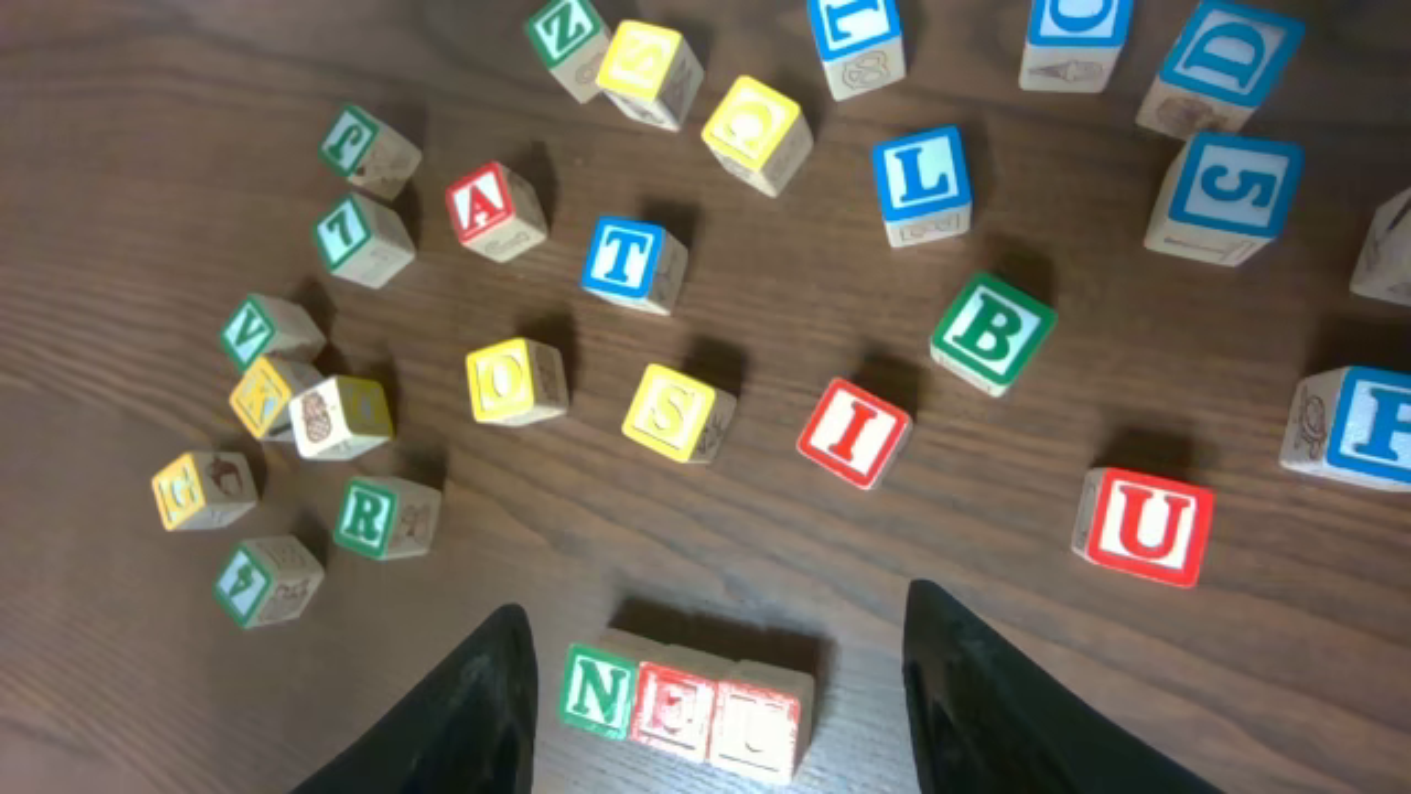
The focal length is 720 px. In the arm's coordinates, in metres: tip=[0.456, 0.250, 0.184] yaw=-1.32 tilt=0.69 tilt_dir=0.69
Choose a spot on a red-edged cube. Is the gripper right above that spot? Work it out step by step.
Red-edged cube: pixel (1143, 514)
Spot straight below the gripper: (862, 573)
Gap right in the picture ≈ 0.088 m
Gap up in the picture ≈ 0.021 m
Picture right, in the arm's axes = (cos(yaw), sin(yaw)) = (cos(-1.32), sin(-1.32)) = (0.248, -0.969)
Picture up, in the arm's axes = (-sin(yaw), cos(yaw)) = (0.969, 0.248)
Move = gap right · picture right + gap up · picture up = 0.088 · (0.248, -0.969) + 0.021 · (0.969, 0.248) = (0.042, -0.080) m
New position = tip + move = (0.456, 0.250) + (0.042, -0.080) = (0.498, 0.170) m
Distance to move = √(0.042² + (-0.080)²) = 0.090 m
Lined up (within 0.02 m)? 0.090 ≥ 0.02, so no
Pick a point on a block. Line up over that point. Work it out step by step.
Block: pixel (1231, 177)
Spot straight below the gripper: (862, 573)
Gap right in the picture ≈ 0.120 m
Gap up in the picture ≈ 0.124 m
Picture right, in the arm's axes = (cos(yaw), sin(yaw)) = (cos(-1.32), sin(-1.32)) = (0.248, -0.969)
Picture up, in the arm's axes = (-sin(yaw), cos(yaw)) = (0.969, 0.248)
Move = gap right · picture right + gap up · picture up = 0.120 · (0.248, -0.969) + 0.124 · (0.969, 0.248) = (0.150, -0.086) m
New position = tip + move = (0.456, 0.250) + (0.150, -0.086) = (0.606, 0.164) m
Distance to move = √(0.150² + (-0.086)²) = 0.173 m
Lined up before the move (within 0.02 m)? 0.173 ≥ 0.02, so no
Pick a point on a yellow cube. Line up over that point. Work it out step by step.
Yellow cube: pixel (684, 409)
Spot straight below the gripper: (862, 573)
Gap right in the picture ≈ -0.060 m
Gap up in the picture ≈ 0.060 m
Picture right, in the arm's axes = (cos(yaw), sin(yaw)) = (cos(-1.32), sin(-1.32)) = (0.248, -0.969)
Picture up, in the arm's axes = (-sin(yaw), cos(yaw)) = (0.969, 0.248)
Move = gap right · picture right + gap up · picture up = -0.060 · (0.248, -0.969) + 0.060 · (0.969, 0.248) = (0.043, 0.073) m
New position = tip + move = (0.456, 0.250) + (0.043, 0.073) = (0.499, 0.323) m
Distance to move = √(0.043² + 0.073²) = 0.085 m
Lined up before the move (within 0.02 m)? 0.085 ≥ 0.02, so no
